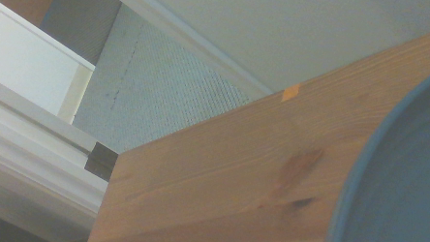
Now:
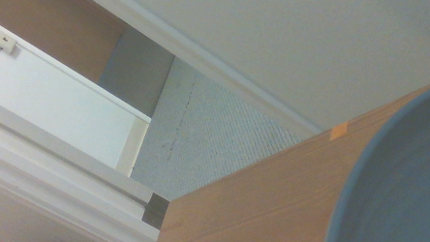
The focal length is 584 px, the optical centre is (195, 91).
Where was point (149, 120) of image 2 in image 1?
[93, 68]
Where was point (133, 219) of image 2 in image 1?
[76, 167]
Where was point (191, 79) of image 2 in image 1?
[137, 29]
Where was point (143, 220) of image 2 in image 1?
[86, 168]
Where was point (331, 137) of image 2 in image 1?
[283, 99]
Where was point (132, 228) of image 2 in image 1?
[74, 177]
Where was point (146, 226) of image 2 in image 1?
[89, 175]
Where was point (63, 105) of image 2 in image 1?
[3, 49]
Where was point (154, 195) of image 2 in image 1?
[97, 144]
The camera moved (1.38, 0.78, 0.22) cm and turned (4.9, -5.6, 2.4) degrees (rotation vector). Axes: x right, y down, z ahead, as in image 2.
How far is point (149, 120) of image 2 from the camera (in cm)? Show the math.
Same point in image 1: (93, 68)
Lens distortion: small
Without the rotation = (93, 68) rotated by (-4.9, 5.6, -2.4) degrees = (151, 121)
Parallax in x = 151 - 149 = 2 px, too small to triangulate
Depth by eye ≈ 412.6 cm
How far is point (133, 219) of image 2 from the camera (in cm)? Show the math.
Same point in image 1: (76, 167)
Lens distortion: small
Without the rotation = (76, 167) rotated by (-4.9, 5.6, -2.4) degrees = (137, 221)
Parallax in x = 137 - 133 = 4 px, too small to triangulate
Depth by eye ≈ 200.2 cm
